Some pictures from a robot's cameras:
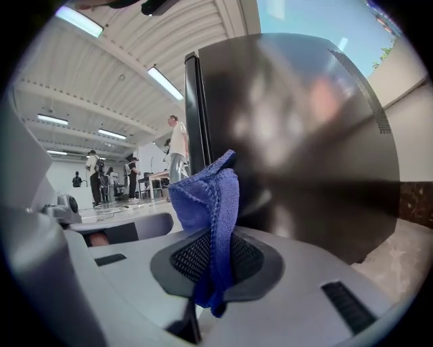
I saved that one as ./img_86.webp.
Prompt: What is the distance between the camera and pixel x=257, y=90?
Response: around 10.1cm

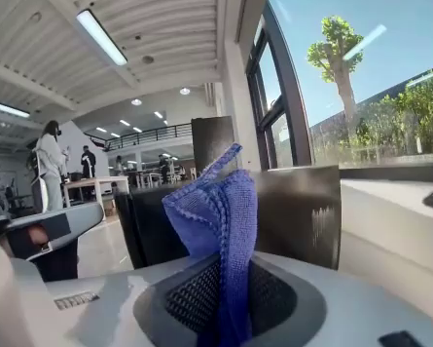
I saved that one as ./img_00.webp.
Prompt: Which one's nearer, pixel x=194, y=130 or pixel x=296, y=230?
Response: pixel x=296, y=230

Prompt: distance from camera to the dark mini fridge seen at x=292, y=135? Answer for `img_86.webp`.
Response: around 9.1cm

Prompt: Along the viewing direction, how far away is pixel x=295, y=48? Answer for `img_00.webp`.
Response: around 91.9cm

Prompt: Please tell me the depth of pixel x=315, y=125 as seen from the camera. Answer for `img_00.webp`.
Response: around 90.0cm

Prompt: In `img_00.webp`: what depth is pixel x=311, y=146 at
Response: around 95.8cm

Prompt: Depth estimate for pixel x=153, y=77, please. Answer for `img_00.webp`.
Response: around 307.3cm

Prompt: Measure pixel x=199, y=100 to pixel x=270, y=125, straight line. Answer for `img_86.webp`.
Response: around 10.2cm

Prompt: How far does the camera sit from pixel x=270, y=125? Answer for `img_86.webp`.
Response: around 9.7cm

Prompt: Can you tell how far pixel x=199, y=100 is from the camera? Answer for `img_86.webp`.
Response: around 12.5cm

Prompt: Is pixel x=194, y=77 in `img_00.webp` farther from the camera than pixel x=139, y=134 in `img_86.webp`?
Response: no

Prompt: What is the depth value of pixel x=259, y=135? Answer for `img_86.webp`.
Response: around 10.1cm

